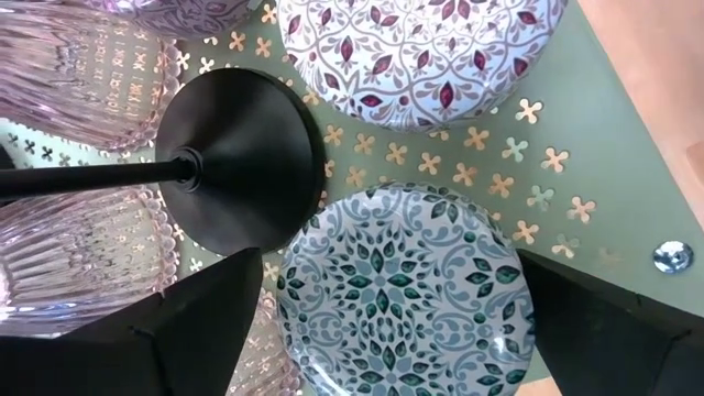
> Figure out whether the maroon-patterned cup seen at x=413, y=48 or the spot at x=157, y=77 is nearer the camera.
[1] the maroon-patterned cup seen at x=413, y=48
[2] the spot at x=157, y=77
[1]
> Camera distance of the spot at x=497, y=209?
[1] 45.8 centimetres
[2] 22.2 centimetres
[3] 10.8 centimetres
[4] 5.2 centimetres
[3]
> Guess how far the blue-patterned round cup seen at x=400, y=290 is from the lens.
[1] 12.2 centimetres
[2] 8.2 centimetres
[2]
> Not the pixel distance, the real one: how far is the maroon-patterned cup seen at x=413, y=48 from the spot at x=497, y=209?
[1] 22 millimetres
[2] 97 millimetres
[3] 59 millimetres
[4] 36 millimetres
[3]
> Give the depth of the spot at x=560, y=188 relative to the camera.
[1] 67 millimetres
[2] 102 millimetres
[2]
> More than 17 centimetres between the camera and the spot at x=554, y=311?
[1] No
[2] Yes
[1]
